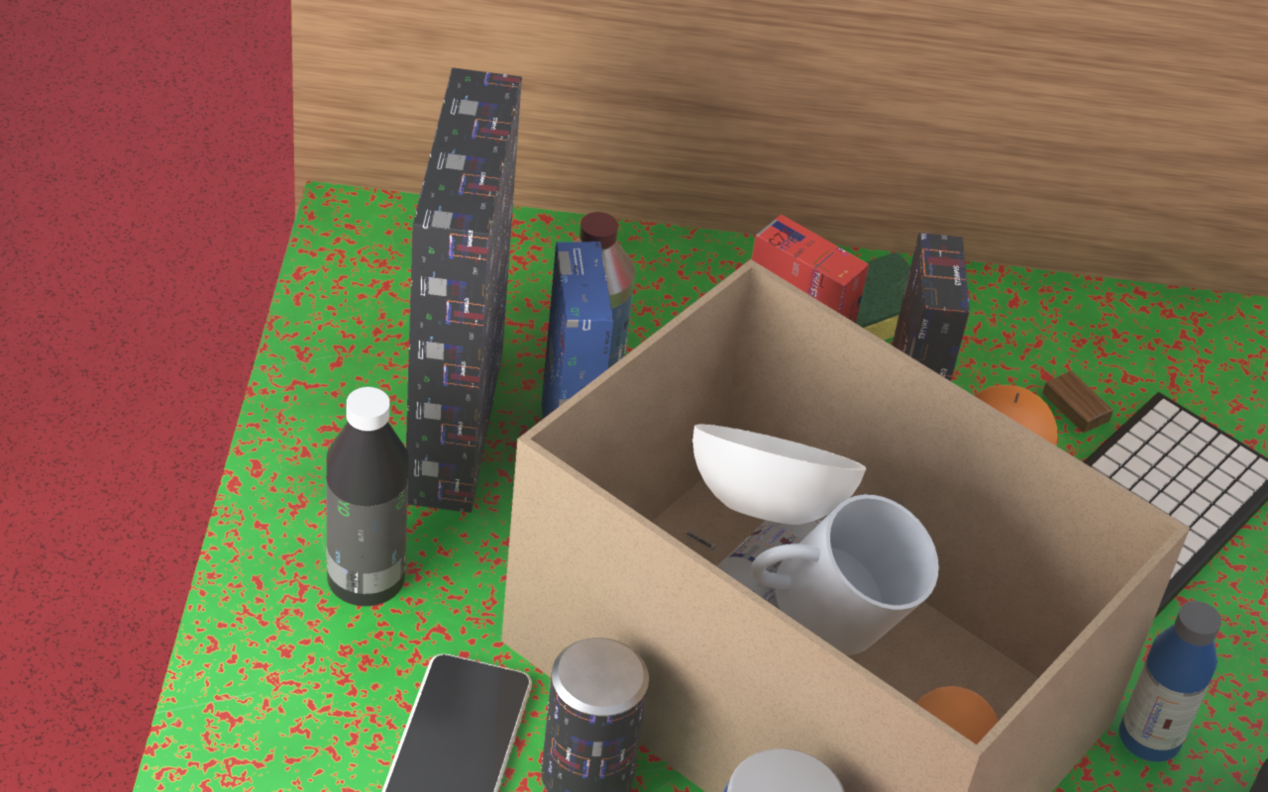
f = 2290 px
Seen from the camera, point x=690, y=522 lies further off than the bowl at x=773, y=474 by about 0.27 m.
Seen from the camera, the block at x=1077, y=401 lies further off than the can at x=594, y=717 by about 0.40 m.
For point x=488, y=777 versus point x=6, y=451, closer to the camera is point x=488, y=777.
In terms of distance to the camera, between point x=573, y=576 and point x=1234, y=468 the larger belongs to point x=1234, y=468.
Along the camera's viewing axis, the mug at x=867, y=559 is 1.63 m out.
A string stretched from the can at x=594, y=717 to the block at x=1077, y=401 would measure 0.60 m.
